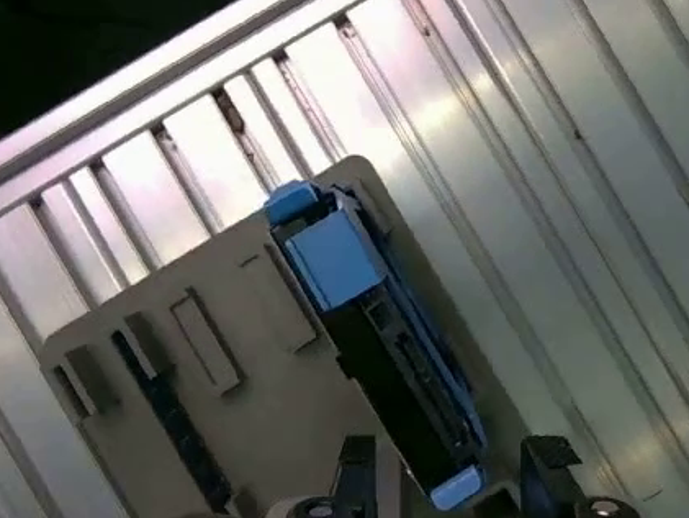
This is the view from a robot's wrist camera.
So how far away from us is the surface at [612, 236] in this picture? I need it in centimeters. Around 35.3 centimeters.
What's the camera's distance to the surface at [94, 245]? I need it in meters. Around 0.380 meters.
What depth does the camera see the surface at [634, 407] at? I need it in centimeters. Around 35.6 centimeters.
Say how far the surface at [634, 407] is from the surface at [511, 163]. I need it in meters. Around 0.154 meters.
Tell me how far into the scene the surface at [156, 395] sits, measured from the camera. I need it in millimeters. Around 354 millimeters.
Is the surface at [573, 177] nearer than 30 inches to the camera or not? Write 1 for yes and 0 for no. 1
